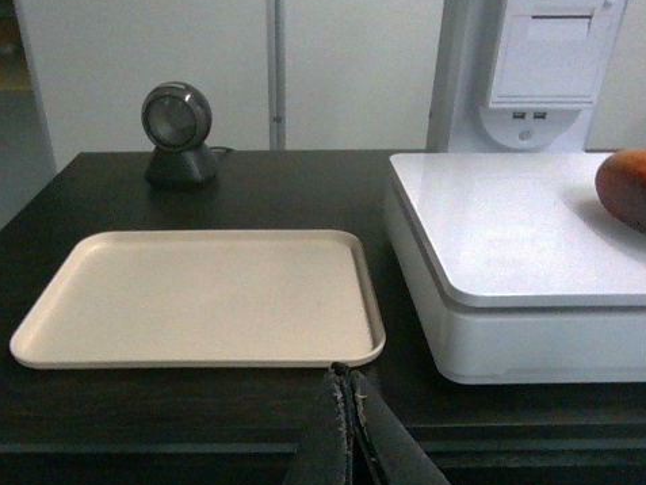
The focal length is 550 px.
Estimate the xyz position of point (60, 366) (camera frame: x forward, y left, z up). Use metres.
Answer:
(0.407, 0.204, -0.096)

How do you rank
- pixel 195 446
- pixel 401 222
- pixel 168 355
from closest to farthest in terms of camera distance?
pixel 195 446
pixel 168 355
pixel 401 222

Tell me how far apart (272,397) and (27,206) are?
0.477 metres

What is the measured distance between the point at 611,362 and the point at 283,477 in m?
0.367

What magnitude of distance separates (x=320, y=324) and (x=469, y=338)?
0.458ft

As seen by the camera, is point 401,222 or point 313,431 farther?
point 401,222

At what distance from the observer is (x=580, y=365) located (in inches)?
14.66

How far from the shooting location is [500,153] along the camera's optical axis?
0.605 m

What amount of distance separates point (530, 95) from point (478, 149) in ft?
0.285

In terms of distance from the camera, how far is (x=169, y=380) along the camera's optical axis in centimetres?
40.3

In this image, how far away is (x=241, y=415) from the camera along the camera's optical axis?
0.374m

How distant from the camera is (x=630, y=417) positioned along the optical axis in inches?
14.84

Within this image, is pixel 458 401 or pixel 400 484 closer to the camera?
pixel 400 484

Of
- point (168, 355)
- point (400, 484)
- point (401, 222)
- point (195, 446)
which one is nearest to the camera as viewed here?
point (400, 484)

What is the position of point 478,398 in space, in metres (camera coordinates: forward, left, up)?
(0.388, -0.111, -0.112)

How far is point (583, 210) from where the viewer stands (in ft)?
1.545

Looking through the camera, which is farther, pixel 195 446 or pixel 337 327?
pixel 337 327

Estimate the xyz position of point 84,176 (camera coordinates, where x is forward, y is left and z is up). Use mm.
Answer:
(766, 340, 94)

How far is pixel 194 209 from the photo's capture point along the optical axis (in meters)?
0.676

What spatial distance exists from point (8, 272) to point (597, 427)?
54.0 centimetres

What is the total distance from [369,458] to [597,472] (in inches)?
15.19

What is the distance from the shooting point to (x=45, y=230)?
0.622 metres

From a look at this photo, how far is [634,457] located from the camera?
0.383 meters
